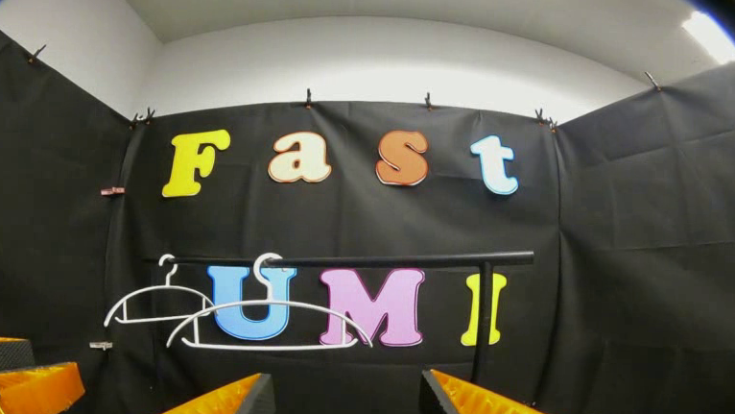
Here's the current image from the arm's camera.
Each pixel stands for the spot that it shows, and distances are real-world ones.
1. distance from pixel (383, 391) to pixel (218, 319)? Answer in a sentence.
That's roughly 64.8 cm.
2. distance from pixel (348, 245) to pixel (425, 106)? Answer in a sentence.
That's roughly 76.6 cm.
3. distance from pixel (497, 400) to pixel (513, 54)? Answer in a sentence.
That's roughly 253.5 cm.
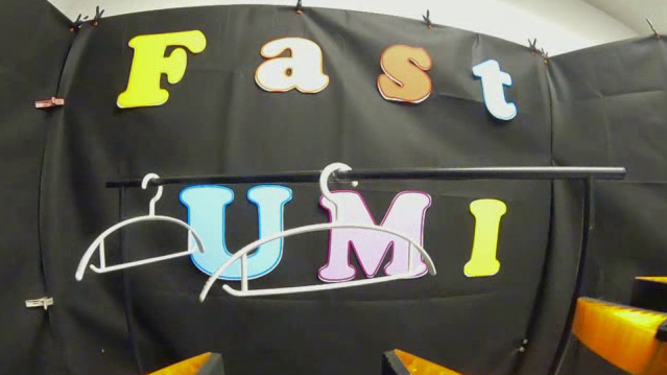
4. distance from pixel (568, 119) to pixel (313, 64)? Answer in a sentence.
That's roughly 96.5 cm.
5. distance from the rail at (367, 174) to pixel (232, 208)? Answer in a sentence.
That's roughly 57.9 cm.
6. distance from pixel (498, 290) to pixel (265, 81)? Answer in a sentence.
That's roughly 113.6 cm.
